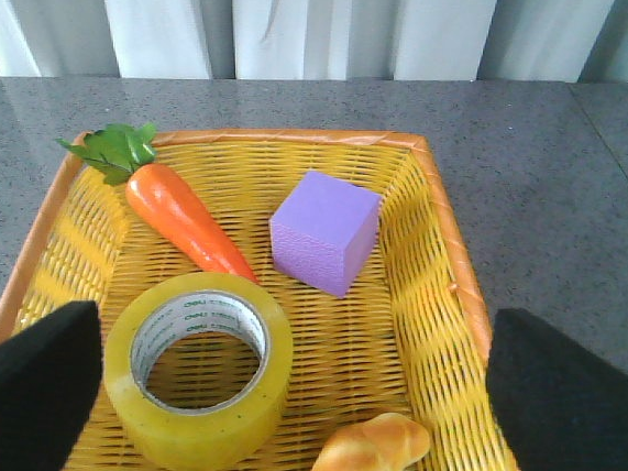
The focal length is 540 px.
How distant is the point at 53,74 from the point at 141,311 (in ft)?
1.318

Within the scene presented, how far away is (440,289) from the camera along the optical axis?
0.368m

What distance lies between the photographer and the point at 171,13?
54.4cm

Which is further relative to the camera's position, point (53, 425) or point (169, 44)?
point (169, 44)

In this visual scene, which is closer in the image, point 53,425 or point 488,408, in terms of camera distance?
point 53,425

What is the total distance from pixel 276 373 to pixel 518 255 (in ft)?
0.805

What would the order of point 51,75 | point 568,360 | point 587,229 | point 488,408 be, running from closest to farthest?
point 568,360, point 488,408, point 587,229, point 51,75

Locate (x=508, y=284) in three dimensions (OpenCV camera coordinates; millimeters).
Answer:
(154, 38, 438)

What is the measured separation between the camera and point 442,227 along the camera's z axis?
387 millimetres

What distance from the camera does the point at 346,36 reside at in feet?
1.909

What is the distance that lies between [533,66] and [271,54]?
299 millimetres

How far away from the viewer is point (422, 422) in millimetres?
345

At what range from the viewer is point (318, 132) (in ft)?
1.462

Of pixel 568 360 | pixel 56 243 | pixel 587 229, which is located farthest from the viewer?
pixel 587 229

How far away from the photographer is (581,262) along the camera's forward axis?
0.458 meters

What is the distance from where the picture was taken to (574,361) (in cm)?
8.8

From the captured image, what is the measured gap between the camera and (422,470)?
33.0 centimetres

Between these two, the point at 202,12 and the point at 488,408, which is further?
the point at 202,12

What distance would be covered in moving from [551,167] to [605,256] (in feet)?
0.362

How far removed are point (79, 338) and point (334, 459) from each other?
0.783ft

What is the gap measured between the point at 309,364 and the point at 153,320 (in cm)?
11.0

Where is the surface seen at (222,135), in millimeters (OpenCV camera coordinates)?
(-74, -81, 435)

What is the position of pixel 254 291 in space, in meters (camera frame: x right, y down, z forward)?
(-0.039, 0.036, 0.354)
